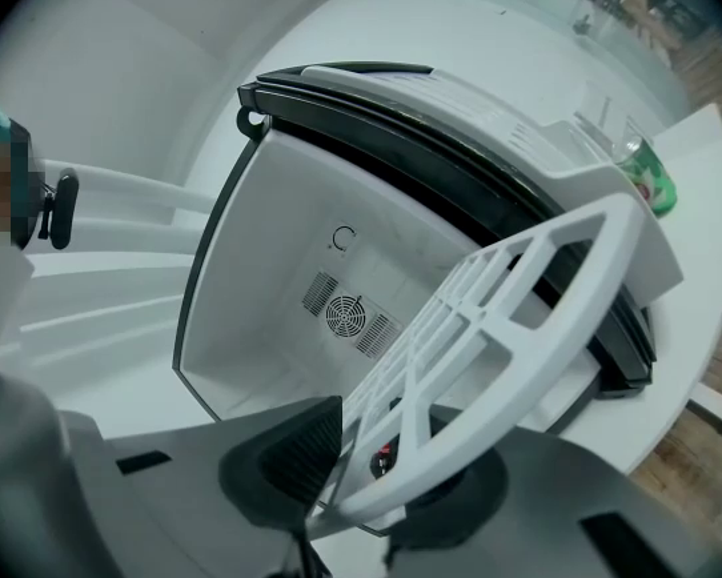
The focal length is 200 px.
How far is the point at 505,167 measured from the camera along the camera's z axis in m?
0.09

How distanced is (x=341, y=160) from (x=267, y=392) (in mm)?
377

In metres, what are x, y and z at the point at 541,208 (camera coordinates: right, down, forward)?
(0.105, -0.049, 0.089)

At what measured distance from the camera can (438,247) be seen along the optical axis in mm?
190

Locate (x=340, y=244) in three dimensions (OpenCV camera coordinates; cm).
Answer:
(-4.0, -8.6, 38.2)

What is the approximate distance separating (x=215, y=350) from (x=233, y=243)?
20.1 centimetres

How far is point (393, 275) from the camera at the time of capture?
36.1 centimetres

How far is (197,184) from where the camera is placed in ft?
2.96

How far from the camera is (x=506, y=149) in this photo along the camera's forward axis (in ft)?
0.32

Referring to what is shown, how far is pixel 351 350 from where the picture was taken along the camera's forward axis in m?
0.40

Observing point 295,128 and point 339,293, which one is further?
point 339,293

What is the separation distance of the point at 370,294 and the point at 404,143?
0.28 meters

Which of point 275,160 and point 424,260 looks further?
point 424,260

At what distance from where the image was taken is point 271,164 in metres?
0.20

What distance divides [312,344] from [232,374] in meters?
0.17

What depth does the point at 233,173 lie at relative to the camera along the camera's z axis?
0.19m
